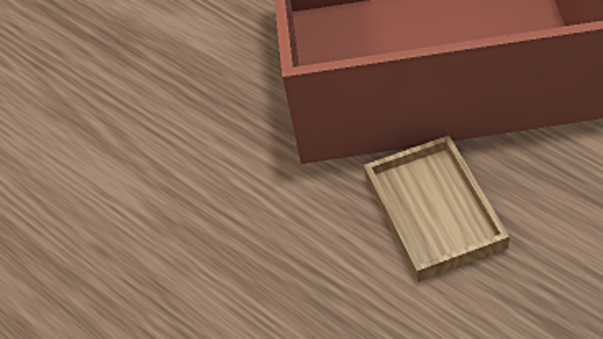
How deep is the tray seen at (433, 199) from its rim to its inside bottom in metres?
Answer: Approx. 0.008 m.
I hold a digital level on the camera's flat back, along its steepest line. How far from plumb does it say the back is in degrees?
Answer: Approx. 50°.
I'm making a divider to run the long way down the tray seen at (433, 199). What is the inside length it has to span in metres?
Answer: Approx. 0.074 m.
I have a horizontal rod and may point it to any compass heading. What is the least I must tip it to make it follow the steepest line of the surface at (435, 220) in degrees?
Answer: Approx. 0°.
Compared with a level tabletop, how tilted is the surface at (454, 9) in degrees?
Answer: Approx. 0°.
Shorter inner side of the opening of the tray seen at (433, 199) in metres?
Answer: Approx. 0.048 m.
